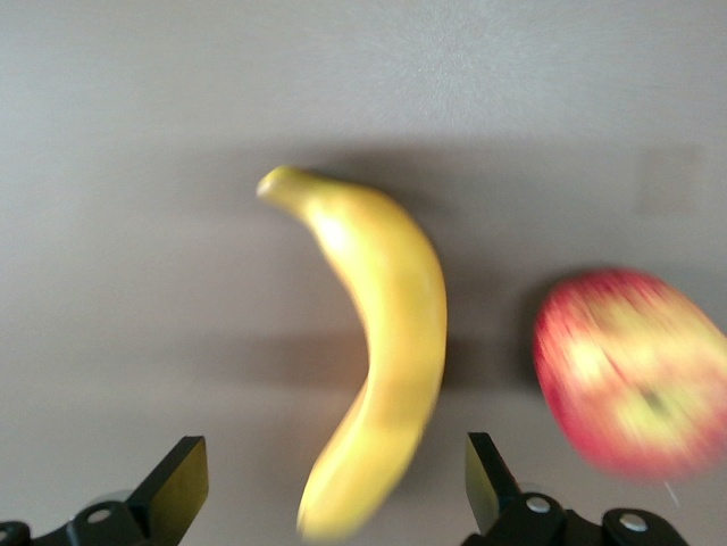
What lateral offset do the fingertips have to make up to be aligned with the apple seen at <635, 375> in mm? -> right by 102 millimeters
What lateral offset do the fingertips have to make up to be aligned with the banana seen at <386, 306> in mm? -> right by 18 millimeters
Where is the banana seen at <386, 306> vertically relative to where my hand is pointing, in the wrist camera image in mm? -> up by 49 millimeters
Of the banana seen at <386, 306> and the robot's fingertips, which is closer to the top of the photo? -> the banana seen at <386, 306>
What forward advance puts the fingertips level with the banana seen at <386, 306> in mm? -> 18 millimeters
